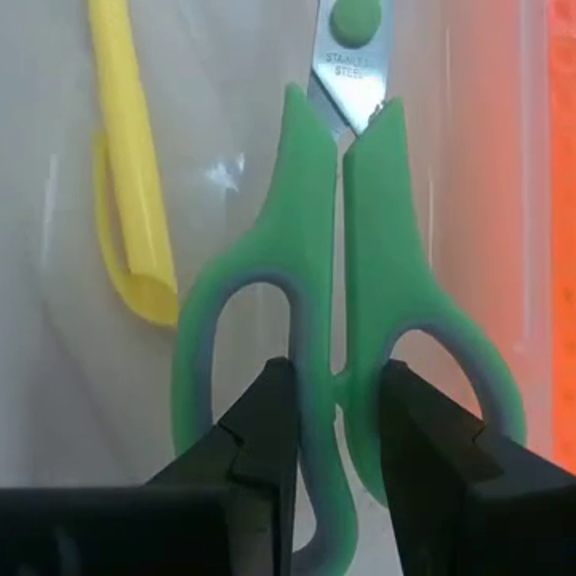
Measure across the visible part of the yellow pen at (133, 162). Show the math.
Physical size ≈ 1.7 cm
Edges: (94, 169), (157, 159)
Size in the image = √((157 − 94)² + (169 − 159)²) = 64 px
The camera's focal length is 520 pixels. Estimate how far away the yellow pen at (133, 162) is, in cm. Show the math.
Depth = focal length × physical size / size in the image = 520 × 1.7 / 64 = 13.8 cm
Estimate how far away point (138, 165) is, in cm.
13.0
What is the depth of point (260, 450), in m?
0.07
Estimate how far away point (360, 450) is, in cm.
10.1
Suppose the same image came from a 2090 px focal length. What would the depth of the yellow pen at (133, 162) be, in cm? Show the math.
Depth = focal length × physical size / size in the image = 2090 × 1.7 / 64 = 55.5 cm
